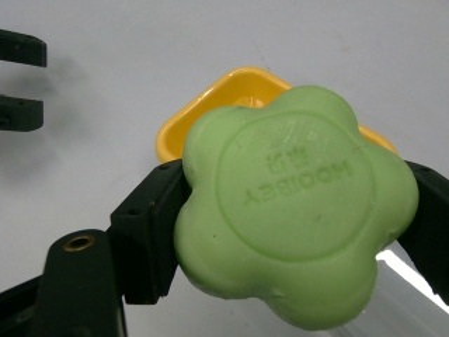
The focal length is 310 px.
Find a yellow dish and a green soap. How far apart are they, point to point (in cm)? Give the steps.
Yellow dish: pixel (247, 87), depth ≈ 21.5 cm
Green soap: pixel (302, 202), depth ≈ 6.7 cm
Gap across the image ≈ 6.7 cm
Depth gap = 21.5 - 6.7 = 14.8 cm
Total distance = √(gap across the image² + depth gap²) = √(6.7² + 14.8²) = 16.2 cm
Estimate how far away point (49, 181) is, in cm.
21.6
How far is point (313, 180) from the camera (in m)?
0.068
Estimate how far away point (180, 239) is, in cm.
7.1
